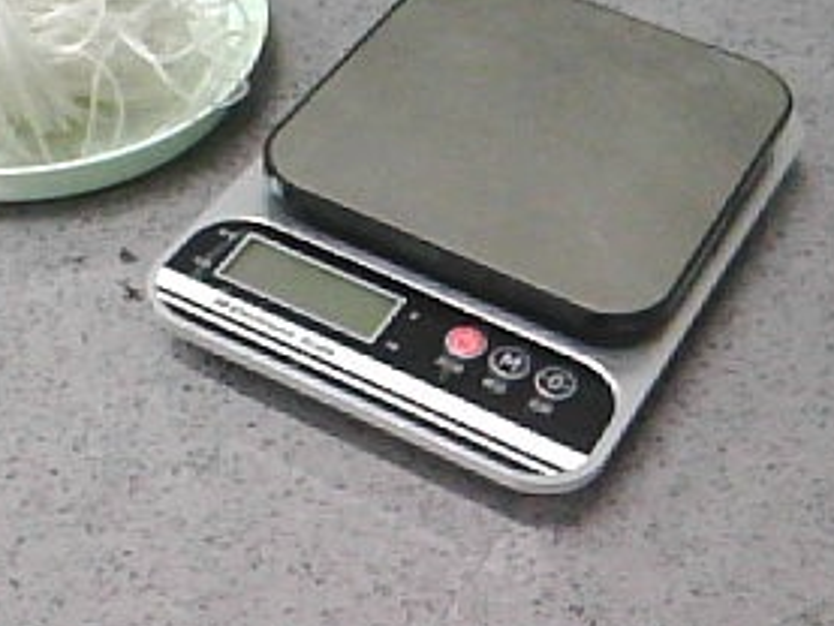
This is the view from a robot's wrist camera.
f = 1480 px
The scale near (474, 248) width?

about 141 mm

